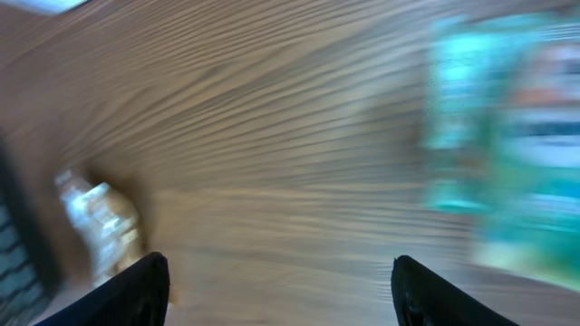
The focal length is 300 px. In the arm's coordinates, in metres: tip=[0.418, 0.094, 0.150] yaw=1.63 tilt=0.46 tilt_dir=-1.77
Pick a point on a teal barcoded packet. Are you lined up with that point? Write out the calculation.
Teal barcoded packet: pixel (502, 139)
Spot straight below the gripper: (376, 151)
Error right in the picture: about 0.078 m
Error up in the picture: about 0.019 m
Picture right, in the arm's axes = (cos(yaw), sin(yaw)) = (cos(1.63), sin(1.63)) = (-0.059, 0.998)
Picture up, in the arm's axes = (-sin(yaw), cos(yaw)) = (-0.998, -0.059)
Move = error right * picture right + error up * picture up = 0.078 * (-0.059, 0.998) + 0.019 * (-0.998, -0.059) = (-0.024, 0.077) m
Goal = tip + move = (0.418, 0.094) + (-0.024, 0.077) = (0.394, 0.171) m
Length of the move = sqrt((-0.024)^2 + 0.077^2) = 0.081 m
Lined up (within 0.02 m)? 0.081 >= 0.02, so no
